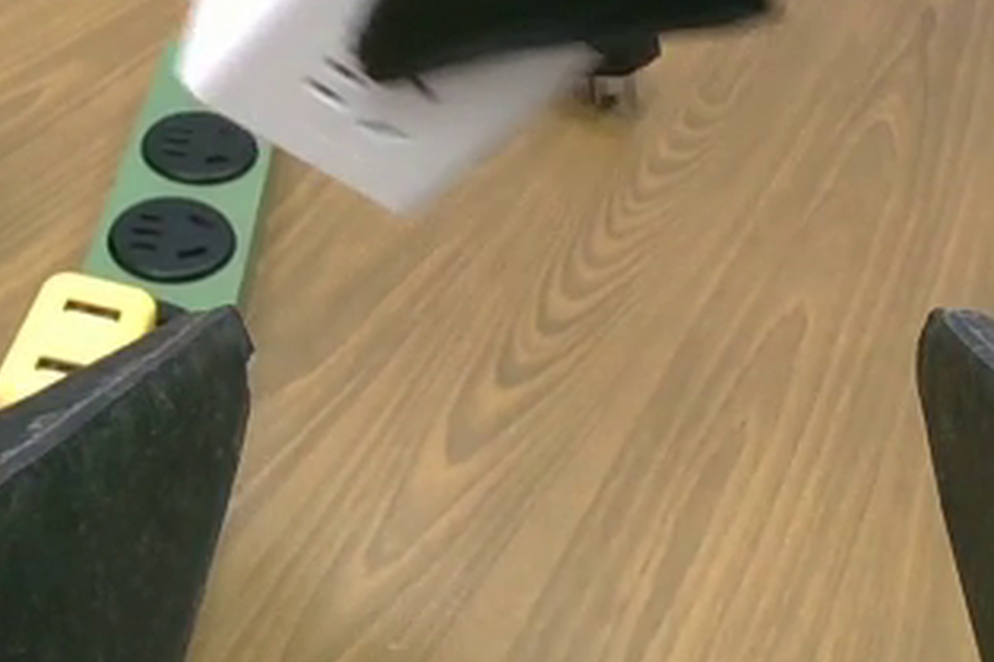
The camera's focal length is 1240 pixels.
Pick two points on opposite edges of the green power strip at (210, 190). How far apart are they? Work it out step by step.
Physical size ≈ 4.9 cm
Endpoints: (125, 159), (262, 210)
Size in the image = √((262 - 125)² + (210 - 159)²) = 146 px
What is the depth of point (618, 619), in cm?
34.8
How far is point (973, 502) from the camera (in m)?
0.129
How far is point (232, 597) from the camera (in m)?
0.324
